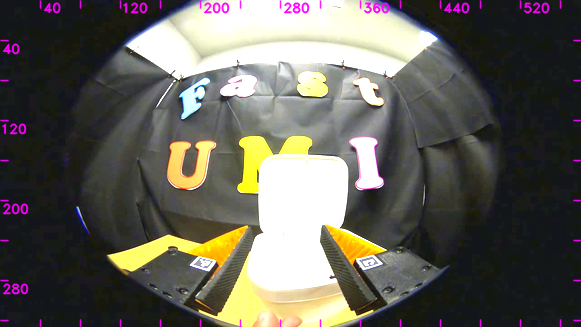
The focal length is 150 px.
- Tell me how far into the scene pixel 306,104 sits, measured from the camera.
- 722 mm or so.
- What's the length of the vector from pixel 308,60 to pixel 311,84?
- About 317 mm.
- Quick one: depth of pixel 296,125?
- The depth is 700 mm.
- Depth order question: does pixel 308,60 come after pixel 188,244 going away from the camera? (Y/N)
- Y
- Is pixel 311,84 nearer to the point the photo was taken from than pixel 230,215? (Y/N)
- N
